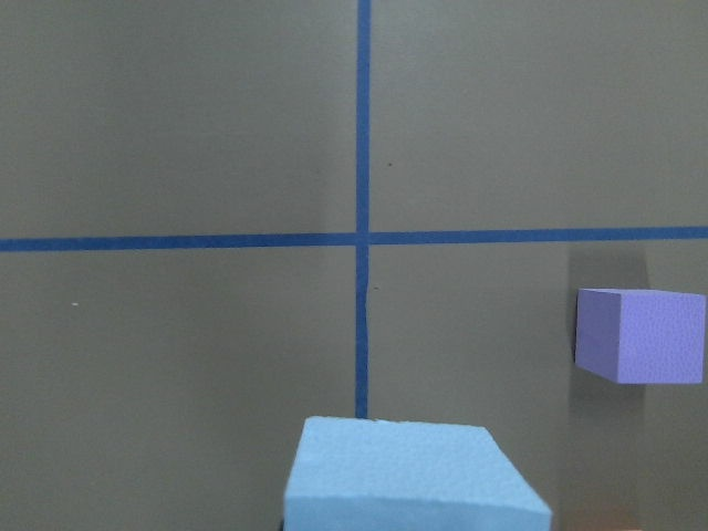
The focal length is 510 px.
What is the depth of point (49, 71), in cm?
37.1
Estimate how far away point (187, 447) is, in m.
0.385
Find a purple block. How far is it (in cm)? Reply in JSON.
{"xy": [639, 336], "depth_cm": 33.9}
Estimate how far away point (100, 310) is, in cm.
37.8
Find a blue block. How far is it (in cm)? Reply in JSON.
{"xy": [365, 475], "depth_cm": 11.6}
